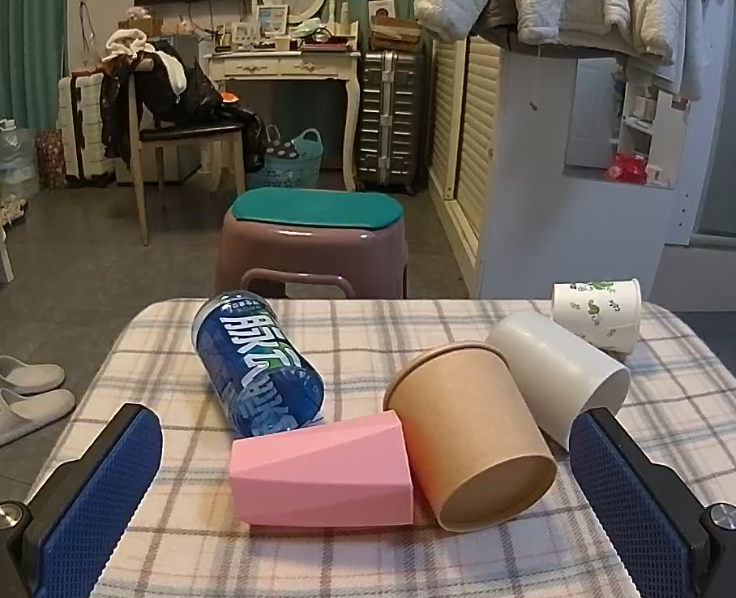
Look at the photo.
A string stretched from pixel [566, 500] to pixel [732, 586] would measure 27.3 centimeters.
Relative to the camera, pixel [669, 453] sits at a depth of 32.2 centimeters.
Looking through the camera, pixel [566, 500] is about 29.4 centimeters away.
